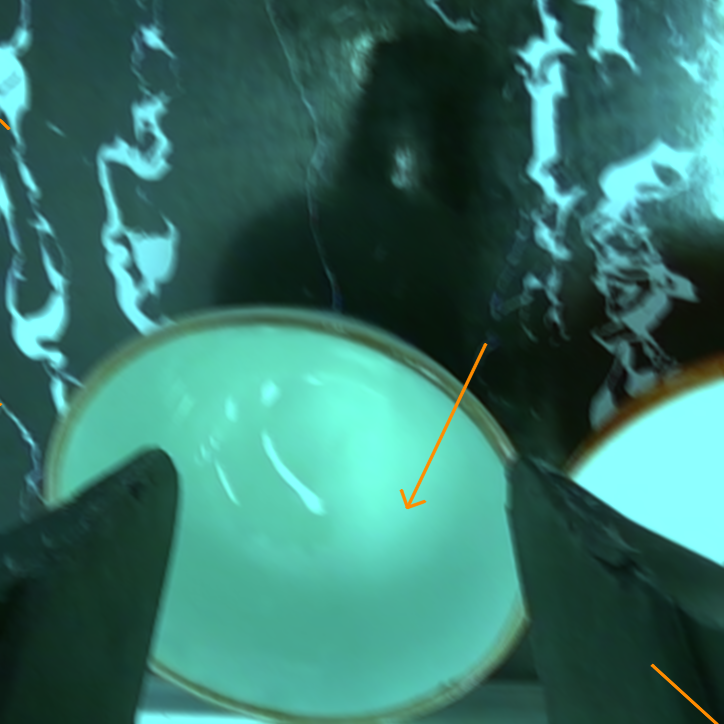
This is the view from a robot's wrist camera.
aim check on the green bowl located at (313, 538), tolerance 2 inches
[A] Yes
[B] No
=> [B]
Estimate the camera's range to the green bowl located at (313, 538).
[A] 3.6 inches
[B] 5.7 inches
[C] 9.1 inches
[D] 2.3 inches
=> [C]
